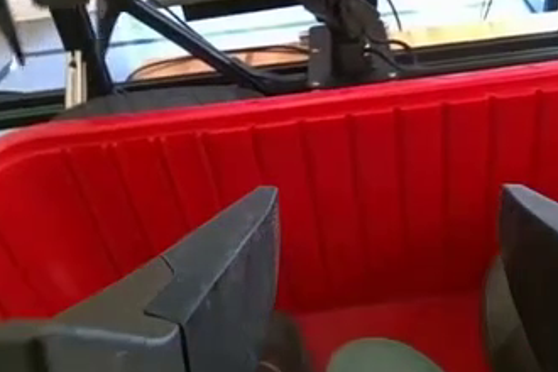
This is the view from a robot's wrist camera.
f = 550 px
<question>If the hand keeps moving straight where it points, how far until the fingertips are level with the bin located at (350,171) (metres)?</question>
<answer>The gripper's remaining advance to be level with the bin located at (350,171) is 0.253 m.</answer>
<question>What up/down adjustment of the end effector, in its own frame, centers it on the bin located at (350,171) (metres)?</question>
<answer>The up/down move of the end effector in its own frame that lines it up with the bin located at (350,171) is 0.118 m down.</answer>
